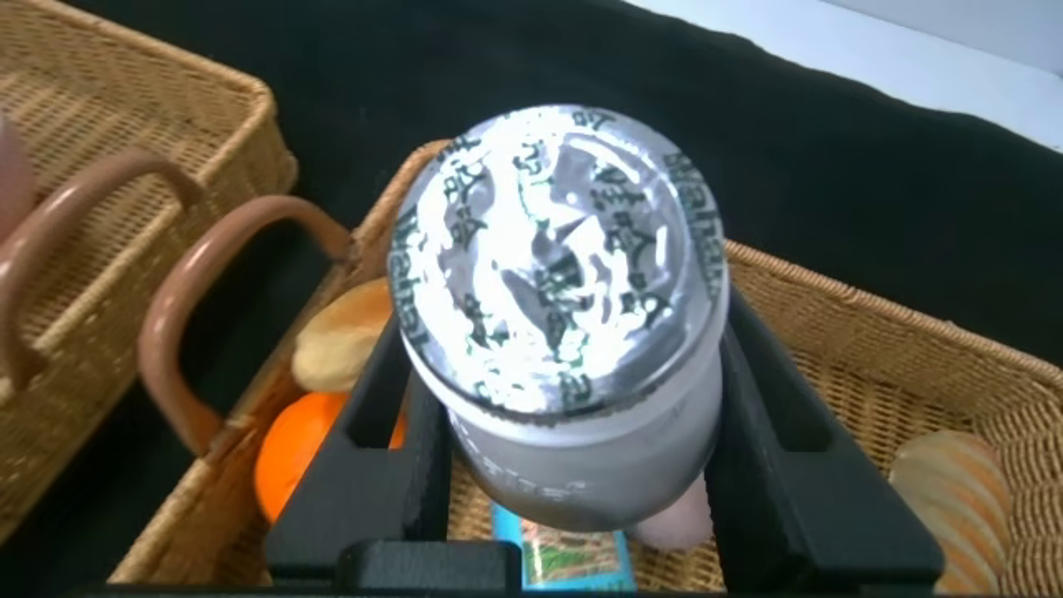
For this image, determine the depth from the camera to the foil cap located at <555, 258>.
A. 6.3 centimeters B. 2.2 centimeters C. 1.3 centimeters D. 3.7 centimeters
A.
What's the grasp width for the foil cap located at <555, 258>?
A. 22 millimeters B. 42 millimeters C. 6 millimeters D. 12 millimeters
B.
